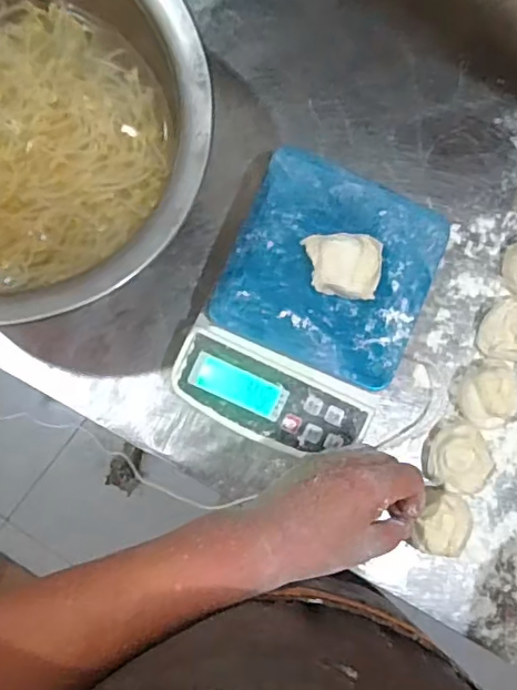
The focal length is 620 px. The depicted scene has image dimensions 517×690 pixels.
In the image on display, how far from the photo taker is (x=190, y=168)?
1.301ft

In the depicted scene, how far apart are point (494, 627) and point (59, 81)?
539mm

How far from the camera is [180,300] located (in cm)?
51.3

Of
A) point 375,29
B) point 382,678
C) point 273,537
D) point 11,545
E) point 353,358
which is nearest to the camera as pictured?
point 382,678

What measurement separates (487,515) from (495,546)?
0.090 ft

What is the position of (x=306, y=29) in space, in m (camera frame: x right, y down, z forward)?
(0.042, -0.262, 0.543)

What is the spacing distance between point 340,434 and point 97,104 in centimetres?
29.5

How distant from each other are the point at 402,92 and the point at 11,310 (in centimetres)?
36.7

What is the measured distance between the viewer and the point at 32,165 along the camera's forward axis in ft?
1.516

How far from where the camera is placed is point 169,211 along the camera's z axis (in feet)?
1.283

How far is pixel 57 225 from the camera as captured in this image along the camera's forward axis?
18.06 inches

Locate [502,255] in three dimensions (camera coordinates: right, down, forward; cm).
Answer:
(21.2, -7.7, 53.2)

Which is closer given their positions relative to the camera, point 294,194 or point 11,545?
point 294,194

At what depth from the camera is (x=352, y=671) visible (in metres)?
0.280

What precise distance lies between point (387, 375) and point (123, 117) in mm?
269

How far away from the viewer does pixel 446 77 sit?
0.548 metres

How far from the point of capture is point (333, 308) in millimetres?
472

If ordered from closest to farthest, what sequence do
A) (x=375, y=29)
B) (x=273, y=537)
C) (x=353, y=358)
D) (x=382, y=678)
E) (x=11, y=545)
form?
(x=382, y=678) → (x=273, y=537) → (x=353, y=358) → (x=375, y=29) → (x=11, y=545)

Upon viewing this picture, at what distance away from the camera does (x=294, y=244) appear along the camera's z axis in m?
0.476

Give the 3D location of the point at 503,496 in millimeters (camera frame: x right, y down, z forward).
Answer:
(209, 130, 505)

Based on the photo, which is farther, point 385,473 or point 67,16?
point 67,16

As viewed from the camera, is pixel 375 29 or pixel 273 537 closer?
pixel 273 537

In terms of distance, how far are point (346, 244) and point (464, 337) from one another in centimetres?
15.2
